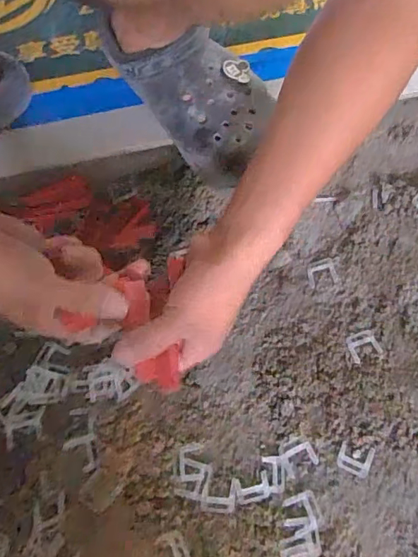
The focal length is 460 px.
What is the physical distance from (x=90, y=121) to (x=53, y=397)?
295mm

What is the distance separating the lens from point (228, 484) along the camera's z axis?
1.483ft

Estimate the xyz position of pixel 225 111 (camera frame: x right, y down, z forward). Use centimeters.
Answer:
(1.9, -16.5, 44.2)

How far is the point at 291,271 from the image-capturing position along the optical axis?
0.523m

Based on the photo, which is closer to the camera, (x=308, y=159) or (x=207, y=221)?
(x=308, y=159)

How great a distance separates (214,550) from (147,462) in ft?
0.314

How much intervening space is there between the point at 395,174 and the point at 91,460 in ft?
1.461

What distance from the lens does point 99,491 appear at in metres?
0.457

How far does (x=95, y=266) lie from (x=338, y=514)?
0.311 metres

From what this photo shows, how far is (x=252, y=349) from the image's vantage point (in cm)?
49.2

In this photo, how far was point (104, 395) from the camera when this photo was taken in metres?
0.495

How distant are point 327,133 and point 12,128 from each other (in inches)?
13.32

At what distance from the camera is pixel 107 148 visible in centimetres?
53.7

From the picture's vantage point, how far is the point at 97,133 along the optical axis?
20.75 inches

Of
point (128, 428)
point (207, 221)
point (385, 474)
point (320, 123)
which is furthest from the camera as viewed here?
point (207, 221)

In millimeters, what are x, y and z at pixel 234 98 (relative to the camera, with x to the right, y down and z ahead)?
(28, -179, 442)

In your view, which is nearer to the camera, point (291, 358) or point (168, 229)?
point (291, 358)

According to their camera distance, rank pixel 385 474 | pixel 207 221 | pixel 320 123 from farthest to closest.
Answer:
pixel 207 221 → pixel 385 474 → pixel 320 123

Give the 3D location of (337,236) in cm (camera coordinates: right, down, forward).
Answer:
(15.1, -5.0, 51.6)

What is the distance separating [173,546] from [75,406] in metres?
0.160

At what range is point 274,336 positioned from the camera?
0.496 metres

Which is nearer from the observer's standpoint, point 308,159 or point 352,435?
point 308,159

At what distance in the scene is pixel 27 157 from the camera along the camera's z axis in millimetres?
511
